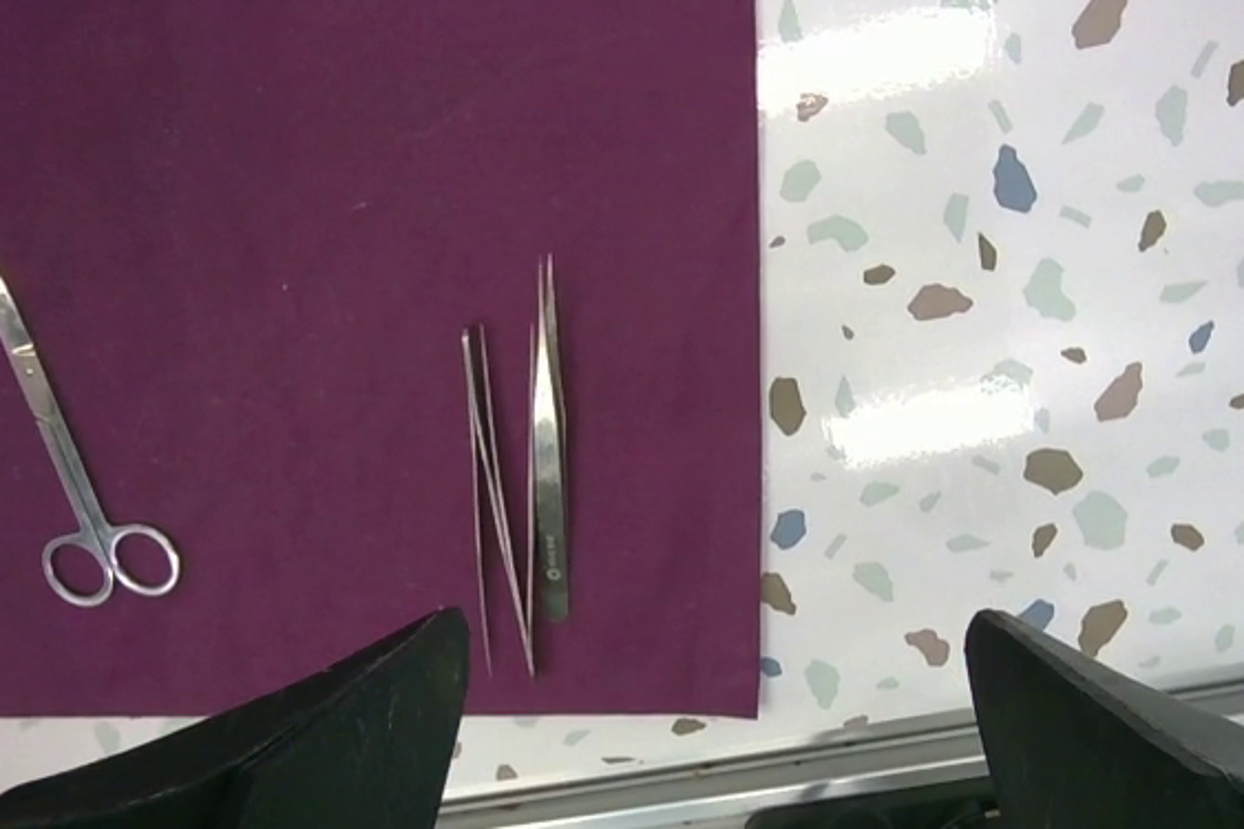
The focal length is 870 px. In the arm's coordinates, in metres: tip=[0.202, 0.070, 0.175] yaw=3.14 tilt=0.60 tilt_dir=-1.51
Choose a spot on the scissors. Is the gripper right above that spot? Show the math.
Scissors: at (67, 483)
Spot straight below the gripper: (740, 452)
Error right in the picture ~ -0.247 m
Error up in the picture ~ -0.011 m
Picture right, in the arm's axes = (cos(yaw), sin(yaw)) = (cos(3.14), sin(3.14)) = (-1.000, 0.002)
Picture up, in the arm's axes = (-sin(yaw), cos(yaw)) = (-0.002, -1.000)
Move = error right * picture right + error up * picture up = -0.247 * (-1.000, 0.002) + (-0.011) * (-0.002, -1.000) = (0.247, 0.011) m
New position = tip + move = (0.202, 0.070) + (0.247, 0.011) = (0.449, 0.081) m
Distance to move = sqrt(0.247**2 + 0.011**2) = 0.247 m
Lined up (within 0.02 m)? 0.247 >= 0.02, so no
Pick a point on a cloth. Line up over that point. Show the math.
Cloth: at (332, 162)
Spot straight below the gripper: (740, 452)
Error right in the picture ~ -0.132 m
Error up in the picture ~ 0.096 m
Picture right, in the arm's axes = (cos(yaw), sin(yaw)) = (cos(3.14), sin(3.14)) = (-1.000, 0.002)
Picture up, in the arm's axes = (-sin(yaw), cos(yaw)) = (-0.002, -1.000)
Move = error right * picture right + error up * picture up = -0.132 * (-1.000, 0.002) + 0.096 * (-0.002, -1.000) = (0.132, -0.096) m
New position = tip + move = (0.202, 0.070) + (0.132, -0.096) = (0.334, -0.026) m
Distance to move = sqrt(0.132**2 + (-0.096)**2) = 0.163 m
Lined up already (within 0.02 m)? 0.163 >= 0.02, so no
